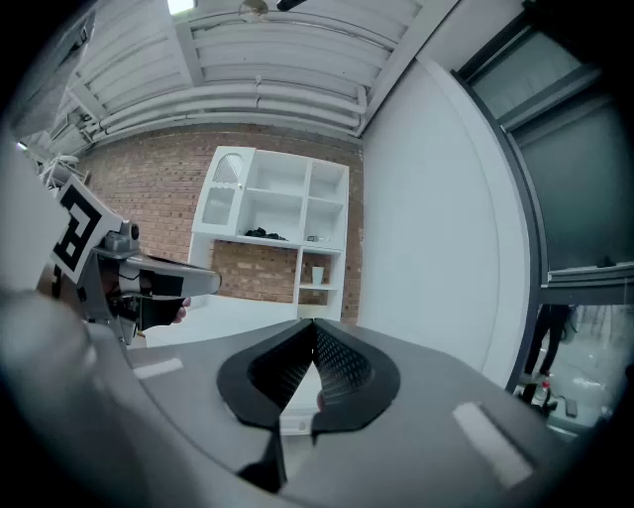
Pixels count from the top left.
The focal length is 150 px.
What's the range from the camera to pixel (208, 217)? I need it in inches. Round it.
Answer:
Around 33 inches.
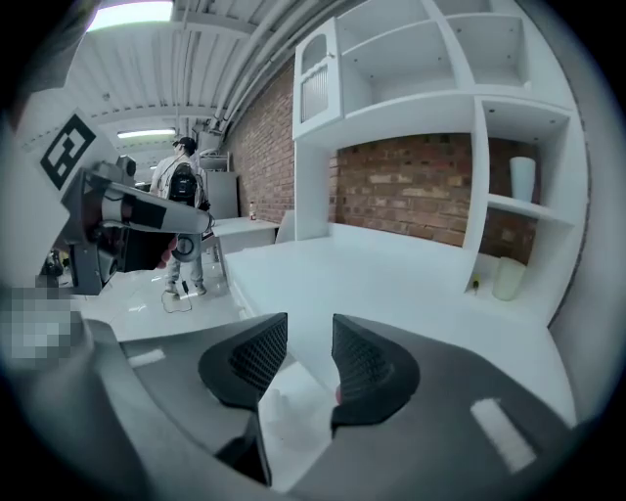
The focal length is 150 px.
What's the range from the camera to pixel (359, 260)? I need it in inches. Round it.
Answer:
Around 21 inches.
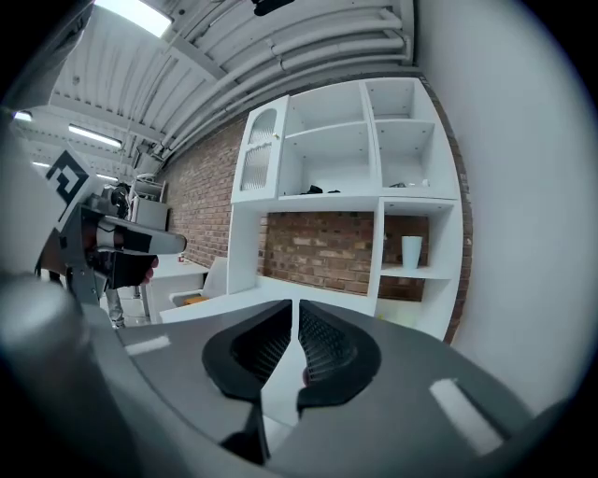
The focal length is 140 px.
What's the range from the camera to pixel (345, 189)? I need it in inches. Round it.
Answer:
Around 29 inches.
